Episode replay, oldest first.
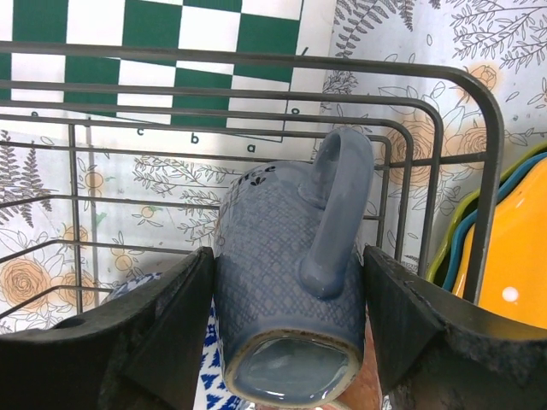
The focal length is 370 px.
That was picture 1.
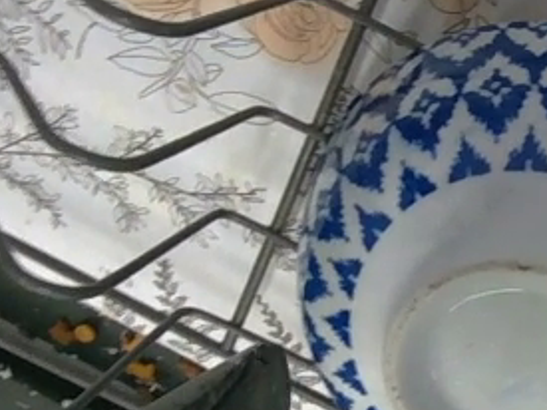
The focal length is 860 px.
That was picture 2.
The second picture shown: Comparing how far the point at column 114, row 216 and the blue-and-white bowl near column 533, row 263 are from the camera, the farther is the point at column 114, row 216.
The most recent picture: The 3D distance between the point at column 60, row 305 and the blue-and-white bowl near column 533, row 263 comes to 18.6 cm.
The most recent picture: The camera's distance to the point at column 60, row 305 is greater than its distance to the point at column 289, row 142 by 5.2 cm.
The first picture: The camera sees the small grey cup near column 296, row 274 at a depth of 11.9 cm.
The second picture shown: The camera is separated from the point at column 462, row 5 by 21.4 cm.
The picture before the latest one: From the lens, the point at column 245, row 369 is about 11.7 cm away.
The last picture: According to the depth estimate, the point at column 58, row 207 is 28.0 cm from the camera.
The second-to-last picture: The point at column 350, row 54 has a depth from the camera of 22.4 cm.
